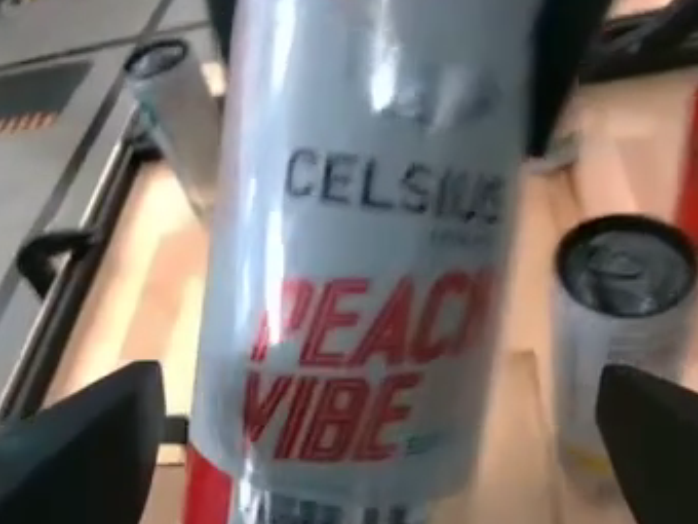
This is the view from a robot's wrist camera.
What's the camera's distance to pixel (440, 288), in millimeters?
101 millimeters
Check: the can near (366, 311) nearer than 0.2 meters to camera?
yes
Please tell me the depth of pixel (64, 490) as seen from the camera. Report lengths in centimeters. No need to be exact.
7 centimeters
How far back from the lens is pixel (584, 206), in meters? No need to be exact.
0.50 meters
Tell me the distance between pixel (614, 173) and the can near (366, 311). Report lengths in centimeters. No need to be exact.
47 centimeters
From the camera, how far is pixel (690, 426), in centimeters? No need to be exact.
8 centimeters
